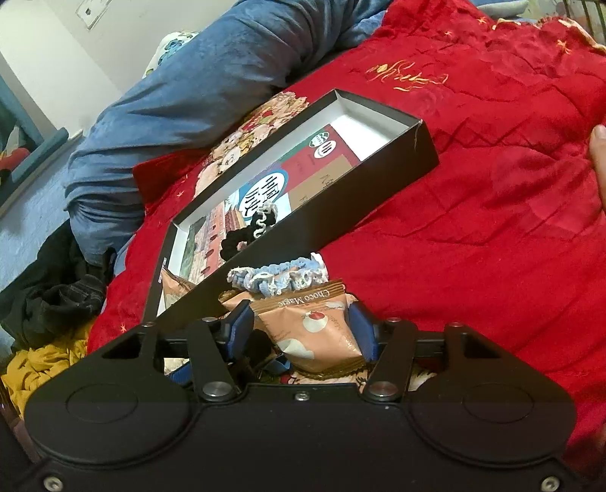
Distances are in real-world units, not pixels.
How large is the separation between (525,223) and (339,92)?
0.963 feet

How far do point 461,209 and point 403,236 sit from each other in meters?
0.046

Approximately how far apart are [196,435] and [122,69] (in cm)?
166.4

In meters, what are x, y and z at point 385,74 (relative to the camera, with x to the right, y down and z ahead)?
(0.132, -0.258, 0.378)

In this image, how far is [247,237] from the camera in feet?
0.816

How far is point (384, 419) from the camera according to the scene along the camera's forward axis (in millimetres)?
46

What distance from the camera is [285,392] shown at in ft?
0.187

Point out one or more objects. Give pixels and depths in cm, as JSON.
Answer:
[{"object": "Choco Magic snack packet", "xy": [318, 329], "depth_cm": 12.4}, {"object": "blue-white scrunchie", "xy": [280, 276], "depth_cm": 16.4}]

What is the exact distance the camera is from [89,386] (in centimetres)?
4.5

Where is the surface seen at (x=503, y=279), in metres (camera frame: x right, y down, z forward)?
(0.110, 0.023, 0.124)

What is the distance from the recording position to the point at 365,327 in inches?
3.91

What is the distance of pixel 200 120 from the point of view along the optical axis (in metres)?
0.639

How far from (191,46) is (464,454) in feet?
2.575

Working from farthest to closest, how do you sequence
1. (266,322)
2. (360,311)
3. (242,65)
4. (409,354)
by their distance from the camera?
(242,65)
(266,322)
(360,311)
(409,354)

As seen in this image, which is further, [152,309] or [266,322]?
[152,309]

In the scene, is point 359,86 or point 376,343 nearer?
point 376,343

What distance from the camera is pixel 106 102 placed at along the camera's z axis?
1073 mm

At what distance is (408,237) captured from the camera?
18.5 cm
